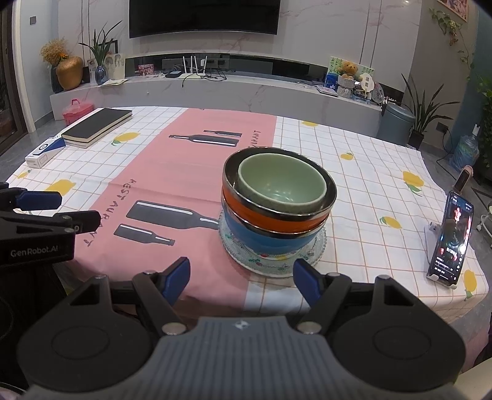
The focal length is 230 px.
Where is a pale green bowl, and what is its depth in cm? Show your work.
Location: (280, 182)
Endpoints: (238, 168), (323, 196)
Apparent span = sqrt((323 - 238)**2 + (196 - 168)**2) = 89 px
Physical span ~ 9.2 cm
Depth = focal length * physical span / apparent span = 230 * 9.2 / 89 = 23.8 cm
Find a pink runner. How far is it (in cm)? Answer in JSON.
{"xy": [176, 172], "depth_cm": 42.2}
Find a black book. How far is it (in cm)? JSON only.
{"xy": [91, 128], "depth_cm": 52.5}
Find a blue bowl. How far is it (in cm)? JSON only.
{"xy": [265, 245], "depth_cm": 22.6}
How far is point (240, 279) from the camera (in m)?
0.269
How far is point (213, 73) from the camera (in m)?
1.583
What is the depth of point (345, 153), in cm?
54.2
